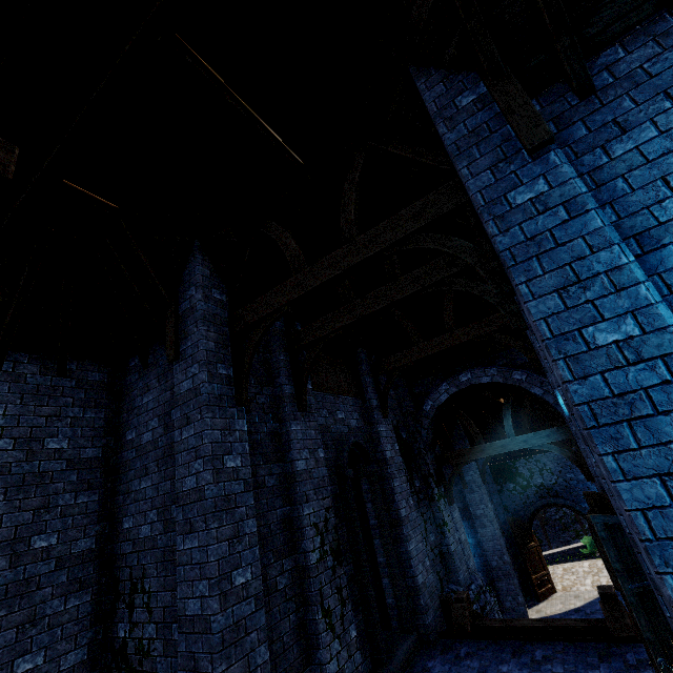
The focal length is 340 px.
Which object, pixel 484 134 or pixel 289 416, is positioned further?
pixel 289 416

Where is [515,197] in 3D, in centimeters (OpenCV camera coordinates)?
(173, -134, 324)

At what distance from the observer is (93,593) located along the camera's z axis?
5.74 meters

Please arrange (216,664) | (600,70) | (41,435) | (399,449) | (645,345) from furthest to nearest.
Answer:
(399,449) → (41,435) → (216,664) → (600,70) → (645,345)

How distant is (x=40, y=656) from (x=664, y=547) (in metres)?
7.87

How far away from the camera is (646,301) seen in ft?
8.29

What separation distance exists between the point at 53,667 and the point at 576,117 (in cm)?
994

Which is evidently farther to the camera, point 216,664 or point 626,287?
point 216,664

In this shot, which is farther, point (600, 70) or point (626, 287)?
point (600, 70)

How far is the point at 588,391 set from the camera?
8.51 ft

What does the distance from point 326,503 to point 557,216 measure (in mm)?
5978

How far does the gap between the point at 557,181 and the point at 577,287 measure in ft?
3.42

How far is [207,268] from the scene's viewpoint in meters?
6.32

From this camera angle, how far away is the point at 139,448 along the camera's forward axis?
20.8ft

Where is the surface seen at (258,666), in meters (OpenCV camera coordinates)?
(-0.99, 4.19, 4.27)

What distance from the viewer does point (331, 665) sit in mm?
5195

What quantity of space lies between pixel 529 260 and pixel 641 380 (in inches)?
49.7

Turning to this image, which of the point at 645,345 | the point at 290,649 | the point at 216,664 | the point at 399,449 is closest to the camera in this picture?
the point at 645,345

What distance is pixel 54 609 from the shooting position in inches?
209

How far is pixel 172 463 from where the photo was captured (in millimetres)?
5684

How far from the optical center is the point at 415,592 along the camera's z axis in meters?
8.12

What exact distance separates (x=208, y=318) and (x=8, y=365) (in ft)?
12.1

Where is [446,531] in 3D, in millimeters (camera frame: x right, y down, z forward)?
(3498, 6209, 10711)
